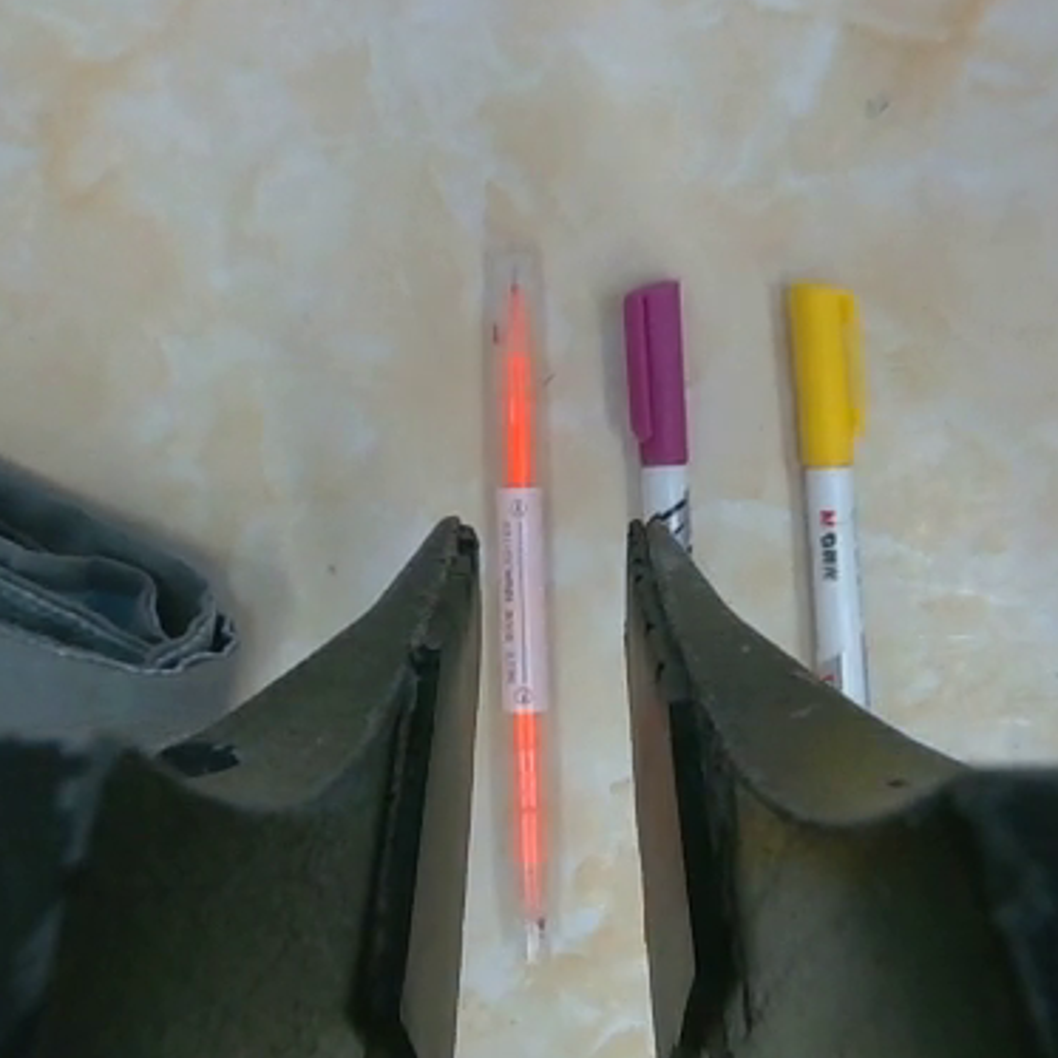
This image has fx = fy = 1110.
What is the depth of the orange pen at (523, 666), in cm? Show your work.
Actual size ~ 15.6 cm
Edge pixels: (514, 253), (530, 957)
Size in pixels = sqrt((530 - 514)**2 + (957 - 253)**2) = 704 px
Depth = focal length * actual size / size in pixels = 1110 * 15.6 / 704 = 24.6 cm
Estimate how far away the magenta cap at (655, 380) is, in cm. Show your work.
Actual size ~ 3.9 cm
Edge pixels: (651, 285), (660, 463)
Size in pixels = sqrt((660 - 651)**2 + (463 - 285)**2) = 178 px
Depth = focal length * actual size / size in pixels = 1110 * 3.9 / 178 = 24.3 cm
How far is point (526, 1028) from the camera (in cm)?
24.2
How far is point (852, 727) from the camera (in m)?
0.085
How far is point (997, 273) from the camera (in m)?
0.256
